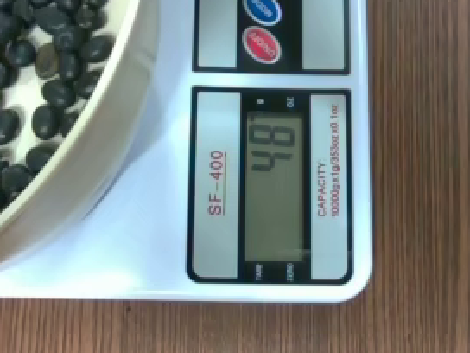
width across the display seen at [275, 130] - 0.8 inches.
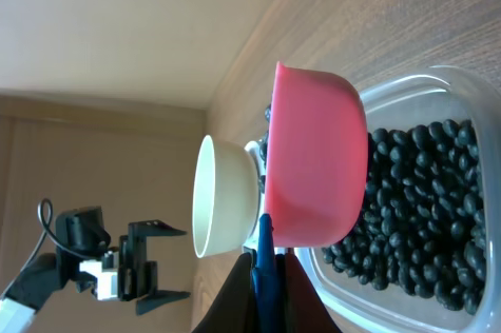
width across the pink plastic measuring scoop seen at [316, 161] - 1.4 inches.
